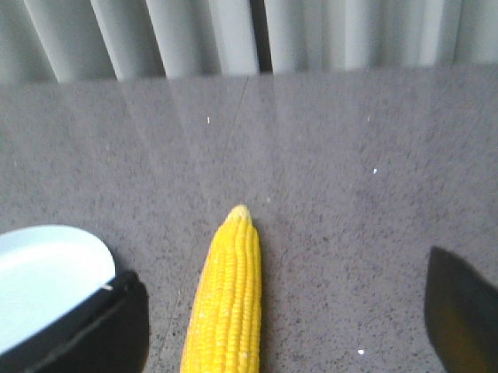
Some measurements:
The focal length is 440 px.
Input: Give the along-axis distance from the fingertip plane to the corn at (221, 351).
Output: 4.9in or so.
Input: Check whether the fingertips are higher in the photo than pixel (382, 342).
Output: Yes.
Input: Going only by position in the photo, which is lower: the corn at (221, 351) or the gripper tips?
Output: In the photo, the corn at (221, 351) appears lower than the gripper tips.
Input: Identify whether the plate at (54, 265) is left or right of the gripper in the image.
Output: For the plate at (54, 265), it's left.
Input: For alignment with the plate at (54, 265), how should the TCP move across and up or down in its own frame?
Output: The gripper should go 8.4in to the left and 5.7in down.
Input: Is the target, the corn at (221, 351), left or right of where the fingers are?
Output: My answer: left.
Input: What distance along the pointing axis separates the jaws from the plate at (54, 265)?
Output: Roughly 10.0in ahead of the tips.
